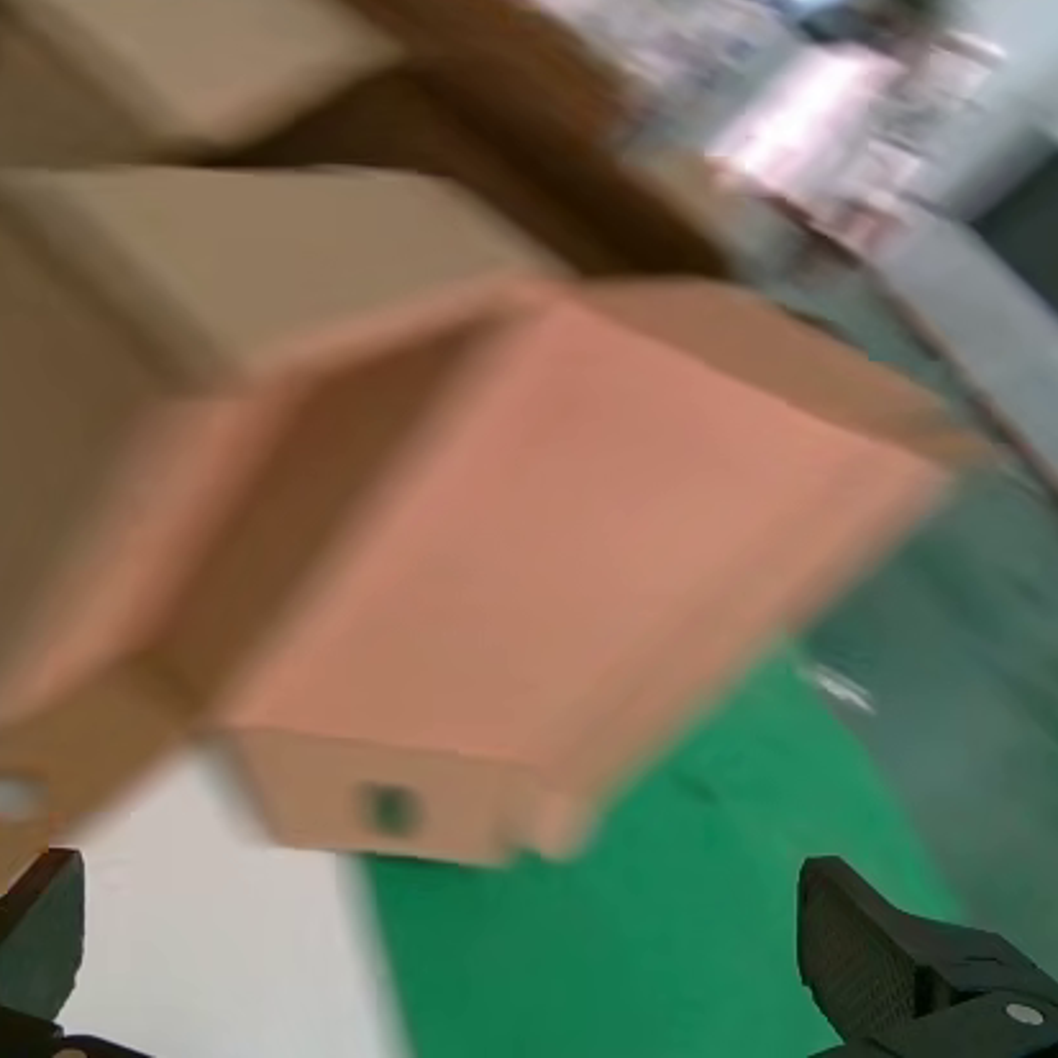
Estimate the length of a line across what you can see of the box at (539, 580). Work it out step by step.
True size ≈ 29.1 cm
Edges: (274, 835), (805, 326)
Size in the image = sqrt((805 - 274)^2 + (835 - 326)^2) = 736 px
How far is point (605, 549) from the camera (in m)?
0.39
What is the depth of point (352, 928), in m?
0.40
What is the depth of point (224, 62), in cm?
25.7
